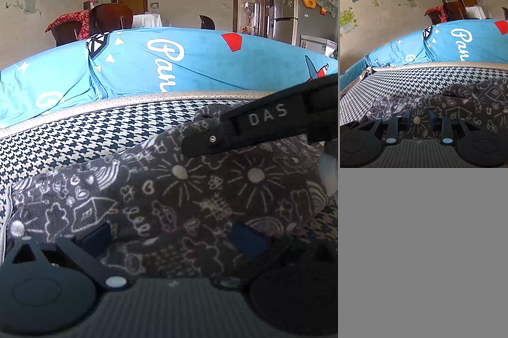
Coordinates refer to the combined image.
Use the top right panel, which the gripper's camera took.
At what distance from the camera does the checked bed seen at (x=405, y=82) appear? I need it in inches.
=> Approximately 15.7 inches.
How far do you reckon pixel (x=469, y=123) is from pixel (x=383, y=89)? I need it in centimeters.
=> Around 44.0 centimeters.
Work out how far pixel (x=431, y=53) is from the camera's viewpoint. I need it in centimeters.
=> I'd estimate 42.6 centimeters.
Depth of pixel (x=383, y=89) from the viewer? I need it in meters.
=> 0.443 meters, roughly.
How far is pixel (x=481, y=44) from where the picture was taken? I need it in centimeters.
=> It's roughly 28.1 centimeters from the lens.
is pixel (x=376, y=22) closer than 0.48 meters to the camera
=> No.
